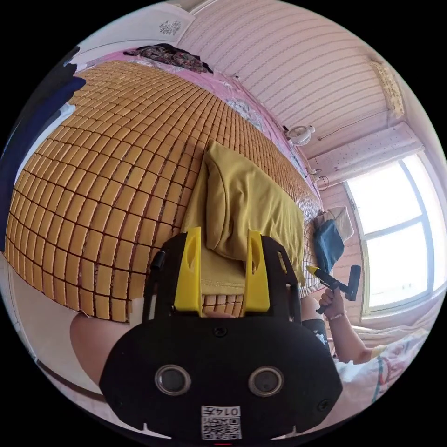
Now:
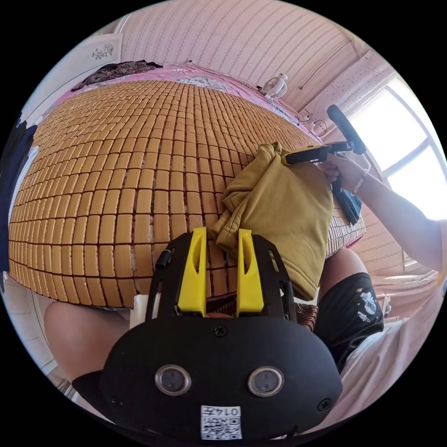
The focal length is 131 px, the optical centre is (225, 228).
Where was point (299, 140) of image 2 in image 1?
[303, 196]
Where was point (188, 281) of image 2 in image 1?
moved
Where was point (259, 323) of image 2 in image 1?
on the gripper
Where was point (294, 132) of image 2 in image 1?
[301, 187]
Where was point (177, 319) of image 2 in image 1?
on the gripper
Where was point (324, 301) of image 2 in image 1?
hidden
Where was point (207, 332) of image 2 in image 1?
on the gripper
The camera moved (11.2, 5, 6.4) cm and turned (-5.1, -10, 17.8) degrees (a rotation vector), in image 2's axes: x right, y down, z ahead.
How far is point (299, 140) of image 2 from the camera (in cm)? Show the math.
Same point in image 1: (303, 196)
Lens distortion: too large to triangulate
Depth by eye ≈ 51.8 cm
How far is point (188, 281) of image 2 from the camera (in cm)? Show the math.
Same point in image 1: it moved, so can't triangulate
Depth by eye ≈ 7.2 cm
